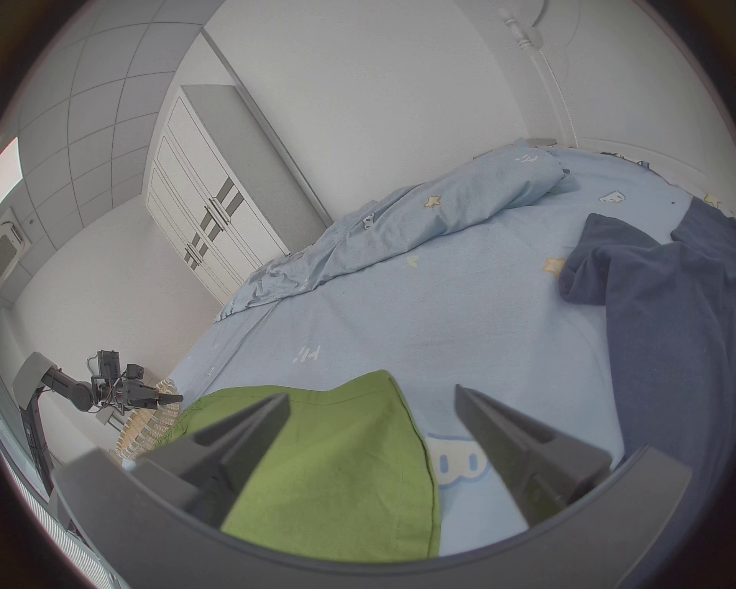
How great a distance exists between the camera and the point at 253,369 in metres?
0.33

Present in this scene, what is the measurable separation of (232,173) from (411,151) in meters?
1.13

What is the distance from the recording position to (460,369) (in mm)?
148

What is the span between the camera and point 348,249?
464 millimetres

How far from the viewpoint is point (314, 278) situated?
1.649 ft

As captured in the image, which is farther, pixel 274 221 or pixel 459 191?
pixel 274 221

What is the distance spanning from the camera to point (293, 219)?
4.275 ft

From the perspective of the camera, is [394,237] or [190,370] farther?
[190,370]

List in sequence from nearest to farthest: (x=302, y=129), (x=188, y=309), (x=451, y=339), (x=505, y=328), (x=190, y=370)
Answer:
1. (x=505, y=328)
2. (x=451, y=339)
3. (x=190, y=370)
4. (x=302, y=129)
5. (x=188, y=309)

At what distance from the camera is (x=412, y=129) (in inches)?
38.78

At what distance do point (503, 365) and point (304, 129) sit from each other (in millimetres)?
1692

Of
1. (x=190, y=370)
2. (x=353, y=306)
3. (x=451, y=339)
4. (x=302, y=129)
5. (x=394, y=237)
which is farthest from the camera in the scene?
(x=302, y=129)

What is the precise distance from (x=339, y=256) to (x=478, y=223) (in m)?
0.31

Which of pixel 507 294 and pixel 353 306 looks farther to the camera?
pixel 353 306

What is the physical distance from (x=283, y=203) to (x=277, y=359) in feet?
4.20

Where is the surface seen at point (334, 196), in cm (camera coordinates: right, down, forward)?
(-24.8, -76.1, 142.7)

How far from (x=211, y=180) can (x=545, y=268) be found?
1.68 meters

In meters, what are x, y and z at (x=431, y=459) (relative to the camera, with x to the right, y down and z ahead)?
(0.043, 0.110, 0.105)

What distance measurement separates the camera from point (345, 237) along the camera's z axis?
1.626ft

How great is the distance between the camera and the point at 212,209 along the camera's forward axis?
1167mm

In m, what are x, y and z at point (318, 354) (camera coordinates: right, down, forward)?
(-0.067, 0.083, 0.266)

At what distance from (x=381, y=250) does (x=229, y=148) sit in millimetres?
1342

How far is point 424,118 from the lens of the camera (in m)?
0.92
